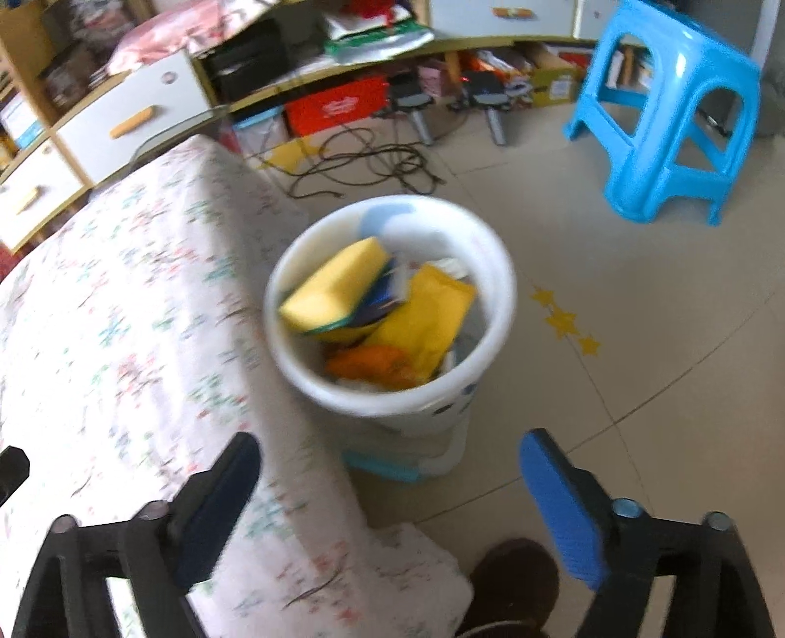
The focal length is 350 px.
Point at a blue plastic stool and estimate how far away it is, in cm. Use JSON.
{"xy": [641, 169], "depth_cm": 49.8}
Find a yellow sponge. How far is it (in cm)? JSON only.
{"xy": [325, 302], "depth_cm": 23.3}
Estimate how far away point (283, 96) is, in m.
0.673
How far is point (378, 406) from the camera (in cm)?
20.6
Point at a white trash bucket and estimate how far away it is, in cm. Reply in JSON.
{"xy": [426, 229], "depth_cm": 29.6}
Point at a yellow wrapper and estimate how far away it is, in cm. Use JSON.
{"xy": [423, 326], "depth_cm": 28.2}
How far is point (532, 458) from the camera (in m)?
0.093
